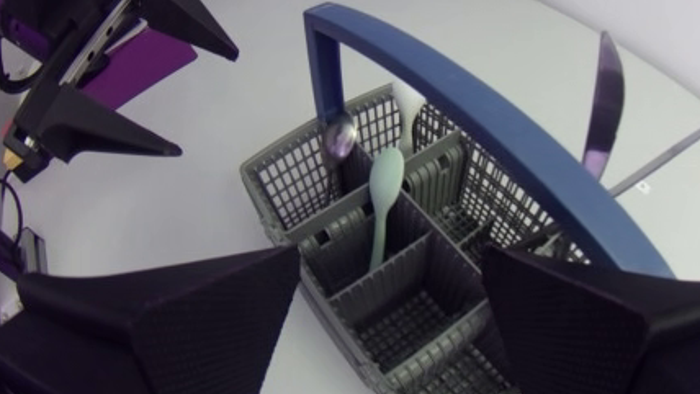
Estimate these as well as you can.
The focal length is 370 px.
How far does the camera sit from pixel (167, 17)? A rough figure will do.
Maybe 19 cm.

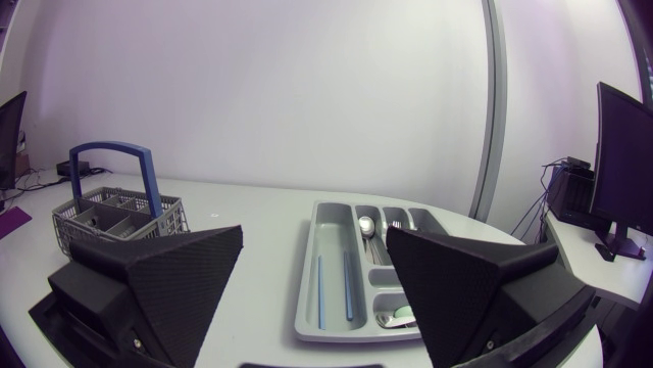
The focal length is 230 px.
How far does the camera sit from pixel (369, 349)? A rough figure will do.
Maybe 21 cm.

